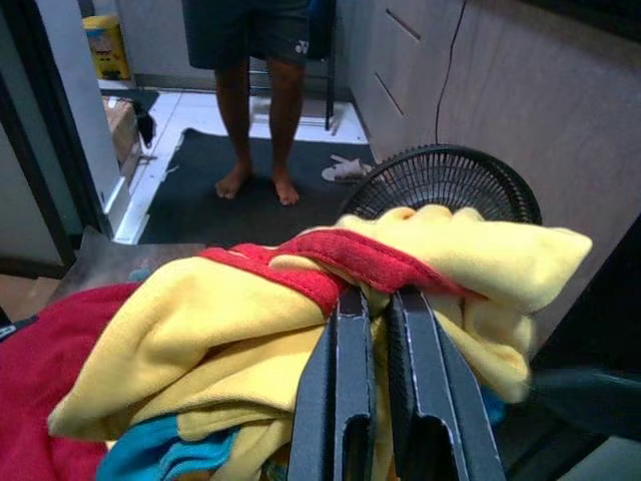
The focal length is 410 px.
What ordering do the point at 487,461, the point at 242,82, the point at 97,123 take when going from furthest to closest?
the point at 242,82
the point at 97,123
the point at 487,461

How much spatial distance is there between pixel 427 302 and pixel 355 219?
0.040m

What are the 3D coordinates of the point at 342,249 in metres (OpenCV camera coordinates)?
(0.005, 0.002, 0.108)

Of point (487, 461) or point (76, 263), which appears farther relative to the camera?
point (76, 263)

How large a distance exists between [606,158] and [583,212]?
3.36 inches

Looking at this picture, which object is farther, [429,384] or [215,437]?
[215,437]

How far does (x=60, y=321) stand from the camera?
0.400 metres

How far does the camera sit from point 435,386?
7.4 cm

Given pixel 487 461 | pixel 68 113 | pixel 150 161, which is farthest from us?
pixel 150 161

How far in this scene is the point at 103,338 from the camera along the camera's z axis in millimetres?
109

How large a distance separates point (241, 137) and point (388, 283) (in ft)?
4.379

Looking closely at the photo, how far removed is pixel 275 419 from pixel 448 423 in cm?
5.1

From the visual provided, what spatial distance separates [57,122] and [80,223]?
0.269 meters

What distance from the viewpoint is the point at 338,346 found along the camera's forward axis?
0.275 feet

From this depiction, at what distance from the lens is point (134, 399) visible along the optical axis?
4.32 inches

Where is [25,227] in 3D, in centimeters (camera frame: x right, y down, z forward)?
(-69.5, -3.5, 94.6)

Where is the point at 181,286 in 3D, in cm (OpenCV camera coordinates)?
(-3.9, 1.2, 11.1)

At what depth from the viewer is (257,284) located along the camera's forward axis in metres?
0.112

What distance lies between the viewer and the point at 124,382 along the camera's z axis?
0.108 m

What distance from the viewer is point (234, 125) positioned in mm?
1320

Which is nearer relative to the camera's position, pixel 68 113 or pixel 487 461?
pixel 487 461

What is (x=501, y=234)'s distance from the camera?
0.359ft

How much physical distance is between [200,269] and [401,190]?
502 mm
